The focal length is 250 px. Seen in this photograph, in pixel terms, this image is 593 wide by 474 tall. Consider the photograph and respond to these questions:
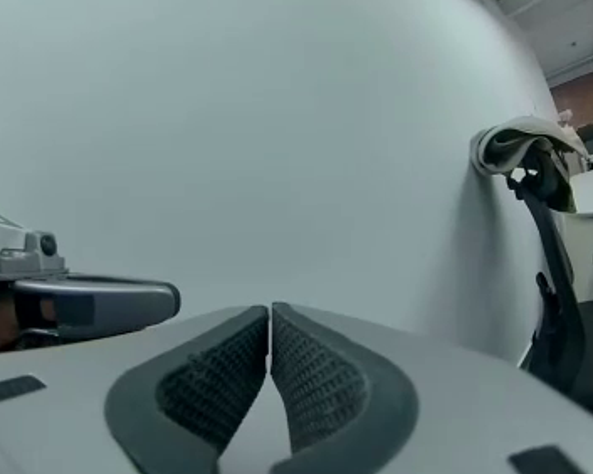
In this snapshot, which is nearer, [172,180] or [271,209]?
[172,180]

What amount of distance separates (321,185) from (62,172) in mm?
473

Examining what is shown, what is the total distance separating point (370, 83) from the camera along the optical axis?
1.948ft

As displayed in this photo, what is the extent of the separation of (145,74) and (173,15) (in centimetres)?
15.9

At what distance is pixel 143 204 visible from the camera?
358mm

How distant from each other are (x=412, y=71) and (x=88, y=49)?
89.6cm

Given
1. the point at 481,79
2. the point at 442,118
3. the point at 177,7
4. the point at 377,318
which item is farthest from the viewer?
the point at 481,79

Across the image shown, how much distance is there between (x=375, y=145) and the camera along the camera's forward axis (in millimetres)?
592

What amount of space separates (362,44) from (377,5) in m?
0.261

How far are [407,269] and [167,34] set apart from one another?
762 millimetres

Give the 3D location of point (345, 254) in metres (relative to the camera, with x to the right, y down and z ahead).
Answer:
(0.103, 0.038, 0.545)

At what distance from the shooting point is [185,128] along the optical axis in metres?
0.382

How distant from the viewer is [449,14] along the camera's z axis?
90.6 centimetres

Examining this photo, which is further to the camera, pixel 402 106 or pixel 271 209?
pixel 402 106

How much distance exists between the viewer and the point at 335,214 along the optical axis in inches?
20.95

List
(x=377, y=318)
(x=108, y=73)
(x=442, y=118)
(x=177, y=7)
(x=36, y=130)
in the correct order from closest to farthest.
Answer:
(x=36, y=130) < (x=108, y=73) < (x=177, y=7) < (x=377, y=318) < (x=442, y=118)

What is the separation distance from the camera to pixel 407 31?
701mm

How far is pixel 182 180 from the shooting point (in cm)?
38.5

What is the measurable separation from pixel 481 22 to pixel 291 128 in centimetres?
187.9

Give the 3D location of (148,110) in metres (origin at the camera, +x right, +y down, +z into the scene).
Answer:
(-0.251, -0.207, 0.348)

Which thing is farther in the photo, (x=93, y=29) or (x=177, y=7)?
(x=177, y=7)

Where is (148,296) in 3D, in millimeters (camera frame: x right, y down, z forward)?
(-90, 41, 145)

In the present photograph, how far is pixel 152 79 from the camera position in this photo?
344 millimetres
